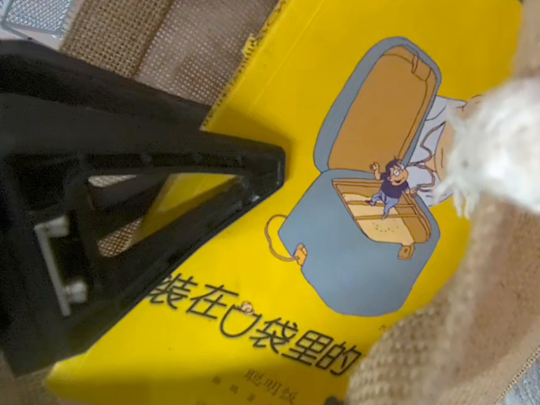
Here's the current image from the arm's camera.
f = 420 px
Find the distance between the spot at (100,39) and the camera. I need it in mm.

It's about 191 mm away.

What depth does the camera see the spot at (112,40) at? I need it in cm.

I'd estimate 19.2 cm.

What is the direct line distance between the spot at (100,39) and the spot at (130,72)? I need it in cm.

Around 1.6 cm.

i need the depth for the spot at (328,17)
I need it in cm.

It's 13.1 cm away.

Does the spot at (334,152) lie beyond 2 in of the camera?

yes

